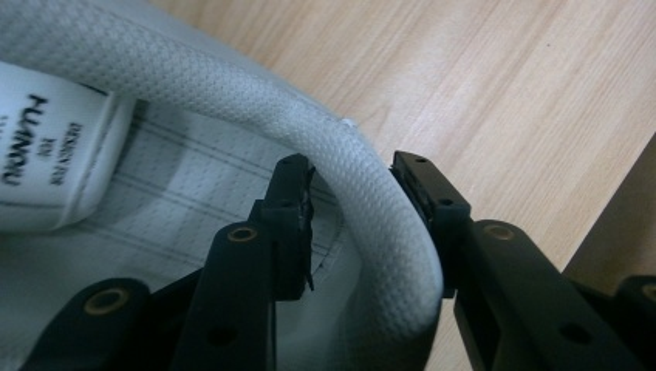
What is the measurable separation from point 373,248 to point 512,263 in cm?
2.8

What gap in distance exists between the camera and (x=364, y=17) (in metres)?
0.144

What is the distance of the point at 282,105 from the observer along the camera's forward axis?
3.55 inches

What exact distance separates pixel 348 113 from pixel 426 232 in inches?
3.25

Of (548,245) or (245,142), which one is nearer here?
(245,142)

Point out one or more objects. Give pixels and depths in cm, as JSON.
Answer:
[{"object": "padded heel collar", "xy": [372, 224], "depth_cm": 7.7}]

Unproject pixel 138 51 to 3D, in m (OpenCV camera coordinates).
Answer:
(-0.043, -0.031, 0.076)

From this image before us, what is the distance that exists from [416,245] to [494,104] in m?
0.115

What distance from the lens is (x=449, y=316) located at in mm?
162

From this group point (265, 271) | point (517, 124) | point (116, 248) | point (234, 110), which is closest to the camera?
point (265, 271)

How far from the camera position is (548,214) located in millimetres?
167

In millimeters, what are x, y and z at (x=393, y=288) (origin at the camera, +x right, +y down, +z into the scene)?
(14, 21, 70)

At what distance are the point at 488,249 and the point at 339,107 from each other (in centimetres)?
9.3

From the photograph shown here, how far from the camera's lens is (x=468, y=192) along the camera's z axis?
15.8 centimetres

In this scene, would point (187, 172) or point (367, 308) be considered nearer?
point (367, 308)

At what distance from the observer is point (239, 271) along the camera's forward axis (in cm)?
6.3

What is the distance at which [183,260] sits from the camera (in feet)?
0.428

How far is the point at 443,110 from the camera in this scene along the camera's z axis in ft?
0.502
